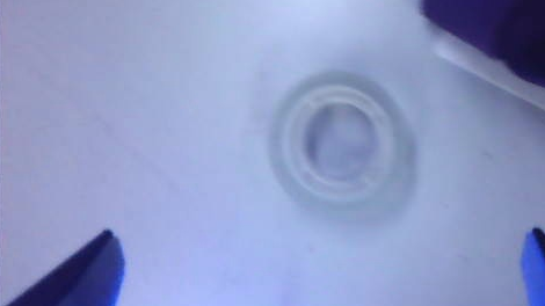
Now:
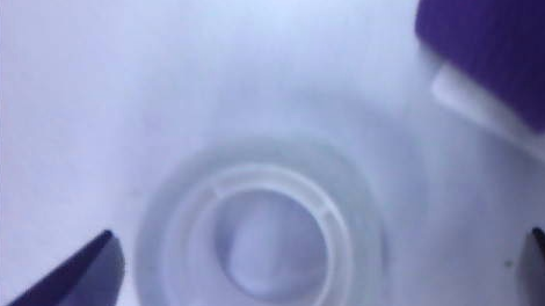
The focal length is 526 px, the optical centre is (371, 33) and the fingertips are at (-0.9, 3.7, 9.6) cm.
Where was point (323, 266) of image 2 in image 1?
[374, 147]
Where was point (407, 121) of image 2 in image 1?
[417, 66]
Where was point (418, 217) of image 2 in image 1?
[427, 121]
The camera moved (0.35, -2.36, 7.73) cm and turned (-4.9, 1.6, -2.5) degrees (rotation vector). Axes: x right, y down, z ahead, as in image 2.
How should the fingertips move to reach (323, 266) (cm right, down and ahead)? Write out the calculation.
Match in image 1: (374, 147)
Lens distortion: small
With the camera's turn undone = (374, 147) rotated by (4.9, -1.6, 2.5) degrees = (355, 100)
Parallax in y = 100 - 266 = -166 px
Pixels from centre = 100 - 33 = 67 px
Depth = (focal length · move down - pixels from centre · move ahead) / parallax = (526 · (-2.36) - 67 · 7.73) / (-166) = (-1241.36 - 517.91) / (-166) = -1759.27 / (-166) = 10.6 cm
Right of the camera = (x - centre x) · depth / focal length = (323 - 371) · 10.6 / 526 = -1.0 cm
Down from the camera = (y - centre y) · depth / focal length = (266 - 33) · 10.6 / 526 = 4.7 cm
Offset = (right, down, depth) - fingertips = (-1.0, 4.7, 10.6) - (-0.9, 3.7, 9.6) = (-0.1, 1.0, 1.0) cm
Would the fingertips close on that exact spot? maybe
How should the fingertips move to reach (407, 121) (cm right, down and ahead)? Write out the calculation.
Match in image 1: (417, 66)
Lens distortion: small
With the camera's turn undone = (417, 66) rotated by (4.9, -1.6, 2.5) degrees = (402, 23)
Parallax in y = 23 - 121 = -98 px
Pixels from centre = 23 - 33 = -10 px
Depth = (focal length · move down - pixels from centre · move ahead) / parallax = (526 · (-2.36) - (-10) · 7.73) / (-98) = (-1241.36 - (-77.3)) / (-98) = -1164.06 / (-98) = 11.9 cm
Right of the camera = (x - centre x) · depth / focal length = (407 - 371) · 11.9 / 526 = 0.8 cm
Down from the camera = (y - centre y) · depth / focal length = (121 - 33) · 11.9 / 526 = 2.0 cm
Offset = (right, down, depth) - fingertips = (0.8, 2.0, 11.9) - (-0.9, 3.7, 9.6) = (1.7, -1.7, 2.3) cm
Would the fingertips close on that exact spot? no
